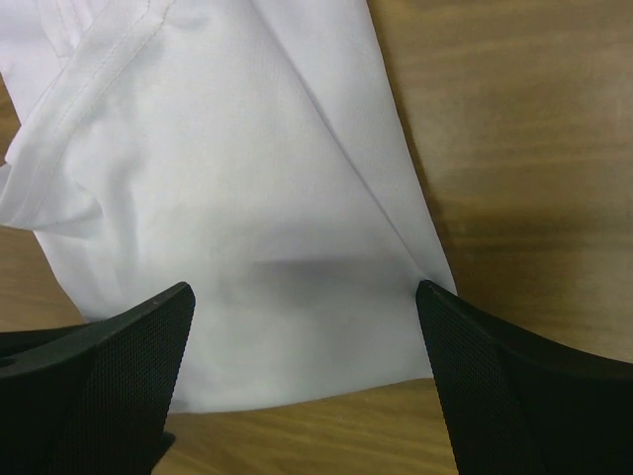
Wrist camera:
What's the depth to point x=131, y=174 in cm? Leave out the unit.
19.2
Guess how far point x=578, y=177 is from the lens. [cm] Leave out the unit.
11.8
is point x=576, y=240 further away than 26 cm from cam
No
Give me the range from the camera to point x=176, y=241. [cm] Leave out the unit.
18.9
